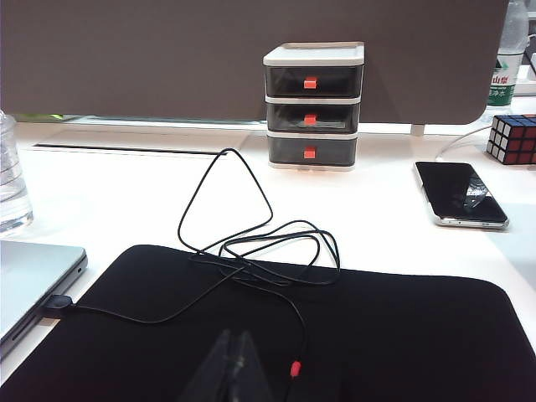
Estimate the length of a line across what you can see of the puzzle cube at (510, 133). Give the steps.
Actual size ≈ 7.2 cm
Edges: (510, 115), (510, 164)
Size in pixels = 164 − 115 = 49 px
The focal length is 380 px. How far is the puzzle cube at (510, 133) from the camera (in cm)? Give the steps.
Depth = focal length × actual size / size in pixels = 380 × 7.2 / 49 = 55.8 cm
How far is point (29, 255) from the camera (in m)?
0.361
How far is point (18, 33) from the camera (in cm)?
72.8
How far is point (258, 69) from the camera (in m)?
0.666
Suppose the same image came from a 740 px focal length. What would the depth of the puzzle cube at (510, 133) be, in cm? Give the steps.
Depth = focal length × actual size / size in pixels = 740 × 7.2 / 49 = 108.7 cm
